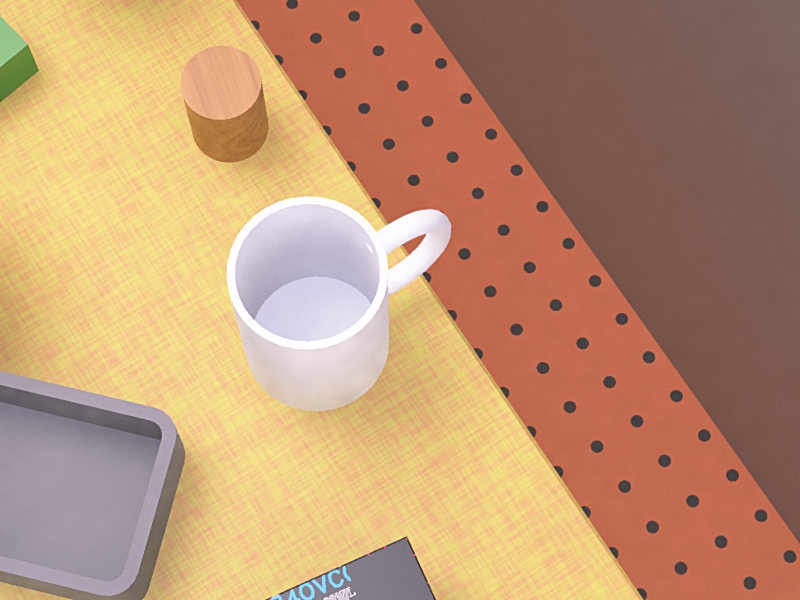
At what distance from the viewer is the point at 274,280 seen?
871 millimetres

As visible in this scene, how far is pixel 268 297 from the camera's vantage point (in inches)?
34.79

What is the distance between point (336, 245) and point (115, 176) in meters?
0.13

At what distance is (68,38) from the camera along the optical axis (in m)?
0.93

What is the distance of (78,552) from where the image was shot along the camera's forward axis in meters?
0.85

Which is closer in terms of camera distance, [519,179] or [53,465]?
[53,465]

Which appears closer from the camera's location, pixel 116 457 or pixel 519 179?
pixel 116 457

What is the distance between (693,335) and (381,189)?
0.30 meters

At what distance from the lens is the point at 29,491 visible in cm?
85.7

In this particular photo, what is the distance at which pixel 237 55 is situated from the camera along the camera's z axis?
87.0 cm

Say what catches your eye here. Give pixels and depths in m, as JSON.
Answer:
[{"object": "mug", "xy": [322, 294], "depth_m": 0.884}]

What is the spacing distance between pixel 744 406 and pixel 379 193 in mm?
360

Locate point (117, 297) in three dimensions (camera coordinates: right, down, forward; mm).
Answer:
(-128, -1, 888)

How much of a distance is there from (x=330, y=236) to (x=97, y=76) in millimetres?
164

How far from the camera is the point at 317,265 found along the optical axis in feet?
2.86

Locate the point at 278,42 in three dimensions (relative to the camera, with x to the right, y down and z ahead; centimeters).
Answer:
(-10.4, -22.1, 167.5)

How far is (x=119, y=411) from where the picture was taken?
2.732 ft

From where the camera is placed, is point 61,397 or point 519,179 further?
point 519,179
